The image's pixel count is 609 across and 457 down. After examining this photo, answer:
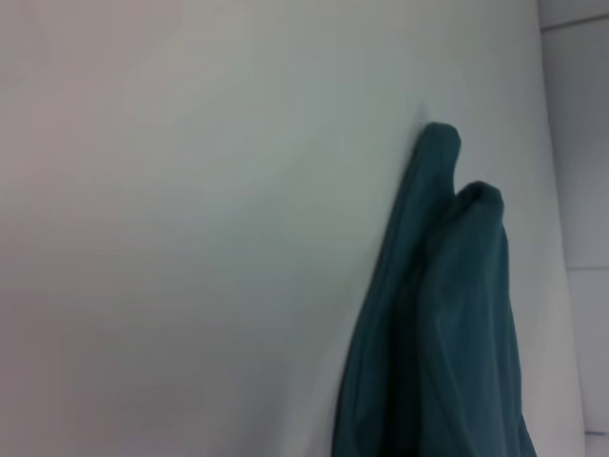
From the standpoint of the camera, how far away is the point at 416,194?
251mm

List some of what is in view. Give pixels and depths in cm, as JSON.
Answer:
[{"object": "blue shirt", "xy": [446, 324], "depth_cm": 21.5}]

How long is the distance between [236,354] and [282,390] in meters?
0.024

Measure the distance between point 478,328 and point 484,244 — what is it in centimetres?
4.0

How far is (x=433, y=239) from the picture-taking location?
24.5 cm

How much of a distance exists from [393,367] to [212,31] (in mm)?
133

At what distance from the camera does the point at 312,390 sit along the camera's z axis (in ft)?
0.560

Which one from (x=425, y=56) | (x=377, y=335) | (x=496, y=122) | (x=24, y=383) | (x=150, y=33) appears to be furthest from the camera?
(x=496, y=122)

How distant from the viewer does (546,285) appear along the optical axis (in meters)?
0.725

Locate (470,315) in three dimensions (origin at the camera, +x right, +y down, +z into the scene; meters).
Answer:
(0.067, 0.032, 0.228)

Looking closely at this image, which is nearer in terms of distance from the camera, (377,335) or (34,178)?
(34,178)

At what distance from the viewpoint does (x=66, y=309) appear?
0.097 meters

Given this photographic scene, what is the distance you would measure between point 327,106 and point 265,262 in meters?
0.066

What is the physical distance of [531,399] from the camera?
0.546m

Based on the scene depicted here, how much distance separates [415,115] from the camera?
0.279 meters

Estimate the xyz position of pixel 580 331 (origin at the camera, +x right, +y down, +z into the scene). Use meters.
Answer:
(0.491, 0.172, 1.017)

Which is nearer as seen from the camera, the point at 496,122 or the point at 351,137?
the point at 351,137

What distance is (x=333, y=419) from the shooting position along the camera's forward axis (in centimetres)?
18.0
